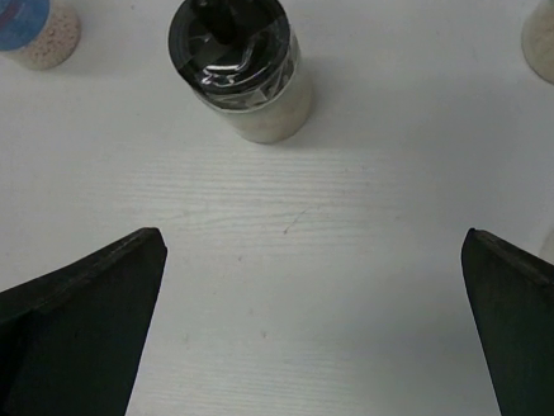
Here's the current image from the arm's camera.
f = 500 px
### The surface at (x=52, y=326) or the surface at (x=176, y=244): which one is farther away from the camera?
surface at (x=176, y=244)

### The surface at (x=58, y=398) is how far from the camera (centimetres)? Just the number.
9.6

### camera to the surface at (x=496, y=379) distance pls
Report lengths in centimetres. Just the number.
12.2

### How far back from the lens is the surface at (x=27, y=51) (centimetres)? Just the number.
34.2

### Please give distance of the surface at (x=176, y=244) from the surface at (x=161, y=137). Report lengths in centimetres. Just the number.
7.6

